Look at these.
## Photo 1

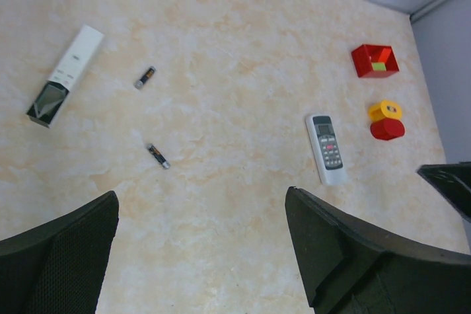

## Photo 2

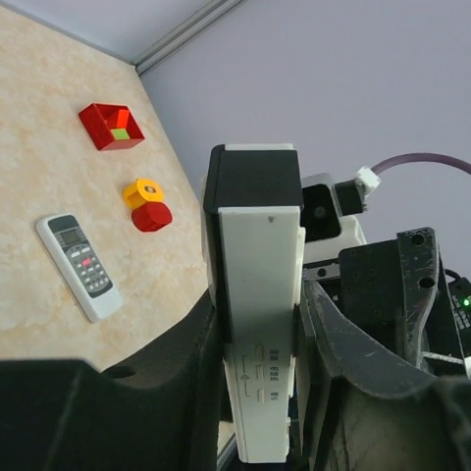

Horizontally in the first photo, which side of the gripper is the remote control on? Right
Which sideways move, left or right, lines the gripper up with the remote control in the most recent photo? Left
